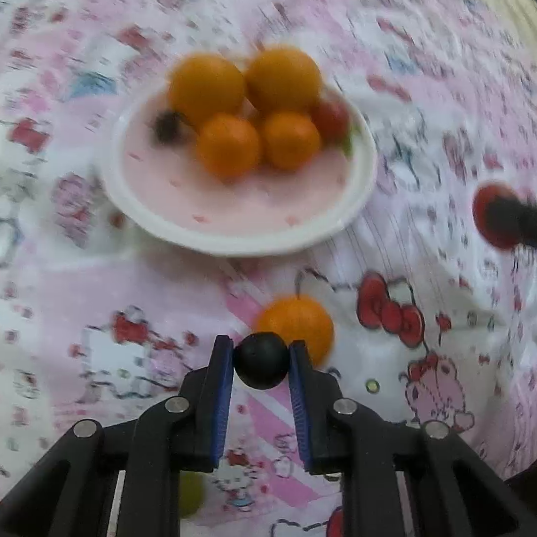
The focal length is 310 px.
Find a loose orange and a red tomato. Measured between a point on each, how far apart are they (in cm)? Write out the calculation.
Loose orange: at (297, 324), depth ≈ 15.3 cm
Red tomato: at (329, 120), depth ≈ 19.9 cm
Difference across the image ≈ 14.1 cm
Depth difference = 19.9 − 15.3 = 4.6 cm
Distance = √(difference across the image² + depth difference²) = √(14.1² + 4.6²) = 14.8 cm
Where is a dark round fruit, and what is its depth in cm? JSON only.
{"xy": [261, 361], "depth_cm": 10.9}
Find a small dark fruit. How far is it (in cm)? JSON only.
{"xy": [165, 124], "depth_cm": 19.8}
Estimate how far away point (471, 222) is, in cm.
21.1
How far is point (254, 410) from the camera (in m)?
0.158
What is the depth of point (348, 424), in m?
0.070
